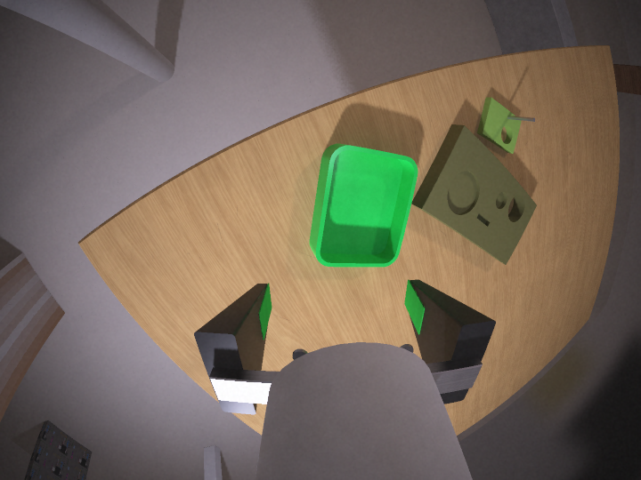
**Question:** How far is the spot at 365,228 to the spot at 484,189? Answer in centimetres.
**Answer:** 15.6 cm

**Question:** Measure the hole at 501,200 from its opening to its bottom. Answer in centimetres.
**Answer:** 0.6 cm

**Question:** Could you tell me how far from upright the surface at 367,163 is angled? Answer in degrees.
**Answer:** 90°

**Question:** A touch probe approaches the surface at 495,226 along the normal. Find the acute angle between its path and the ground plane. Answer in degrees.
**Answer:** 90°

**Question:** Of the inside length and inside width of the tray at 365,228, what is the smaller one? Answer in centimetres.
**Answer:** 8.2 cm

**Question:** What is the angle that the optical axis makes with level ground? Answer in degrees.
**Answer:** 63°

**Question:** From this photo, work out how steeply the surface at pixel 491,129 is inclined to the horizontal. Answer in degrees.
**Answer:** 0°

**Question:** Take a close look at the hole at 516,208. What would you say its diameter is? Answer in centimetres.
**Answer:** 4.1 cm

